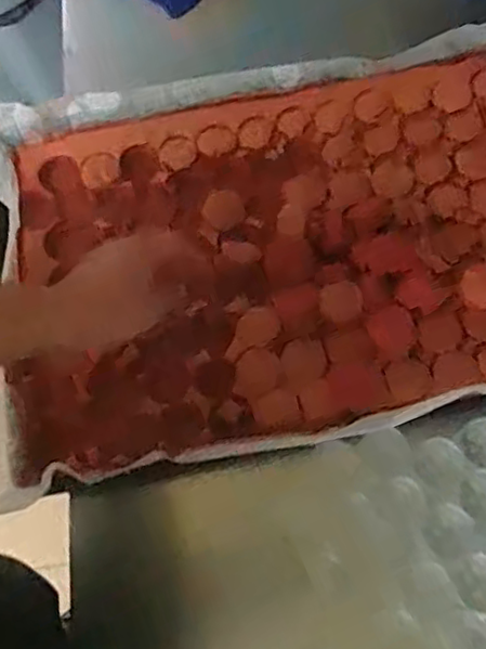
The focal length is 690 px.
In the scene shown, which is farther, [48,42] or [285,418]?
[48,42]

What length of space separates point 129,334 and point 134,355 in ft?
0.370

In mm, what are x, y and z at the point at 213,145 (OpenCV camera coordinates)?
(-32, -193, 738)

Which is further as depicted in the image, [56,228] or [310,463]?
[56,228]

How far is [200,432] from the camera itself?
2.170 feet

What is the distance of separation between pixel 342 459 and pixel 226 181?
0.307 metres

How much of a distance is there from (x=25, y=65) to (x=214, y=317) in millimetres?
1370

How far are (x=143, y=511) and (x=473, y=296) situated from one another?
37.5cm

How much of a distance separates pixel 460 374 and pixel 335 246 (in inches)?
6.83

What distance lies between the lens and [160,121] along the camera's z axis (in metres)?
0.745

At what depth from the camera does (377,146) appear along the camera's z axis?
72.1 centimetres

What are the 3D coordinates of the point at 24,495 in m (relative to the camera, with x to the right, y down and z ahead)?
(-0.187, 0.146, 0.614)

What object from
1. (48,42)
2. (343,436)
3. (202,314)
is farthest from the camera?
(48,42)

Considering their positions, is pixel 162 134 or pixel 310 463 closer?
pixel 310 463

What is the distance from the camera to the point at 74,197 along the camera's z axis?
28.99 inches

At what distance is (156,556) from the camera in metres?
0.646

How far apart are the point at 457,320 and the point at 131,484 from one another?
1.138ft

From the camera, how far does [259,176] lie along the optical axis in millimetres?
724

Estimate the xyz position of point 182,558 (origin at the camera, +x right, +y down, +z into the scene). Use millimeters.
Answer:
(-54, 209, 642)

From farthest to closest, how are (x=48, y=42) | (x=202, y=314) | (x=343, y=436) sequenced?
(x=48, y=42)
(x=202, y=314)
(x=343, y=436)

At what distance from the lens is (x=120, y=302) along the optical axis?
1.870 ft

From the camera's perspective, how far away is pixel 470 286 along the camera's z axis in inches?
26.54

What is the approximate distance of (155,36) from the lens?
1.242 metres
